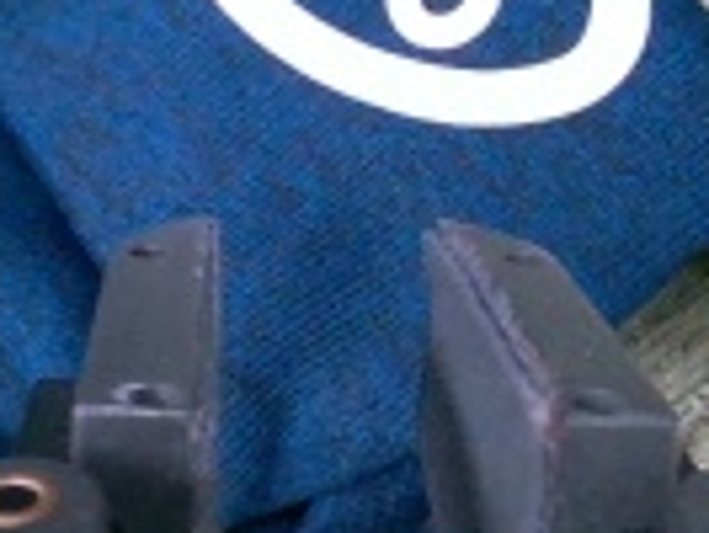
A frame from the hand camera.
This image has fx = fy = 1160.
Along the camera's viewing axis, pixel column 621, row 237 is 19 cm out.
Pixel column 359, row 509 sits 20 cm from the camera.
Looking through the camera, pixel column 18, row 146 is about 22 cm away.
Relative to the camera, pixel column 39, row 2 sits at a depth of 22 cm.
